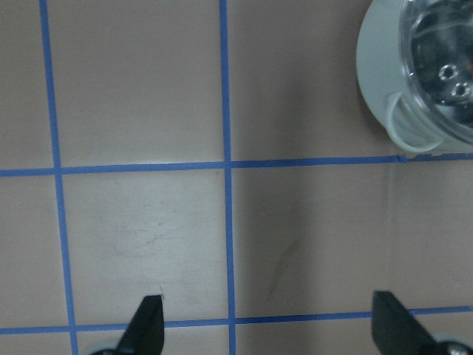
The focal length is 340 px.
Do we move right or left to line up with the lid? right
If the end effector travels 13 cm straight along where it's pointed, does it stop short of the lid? yep
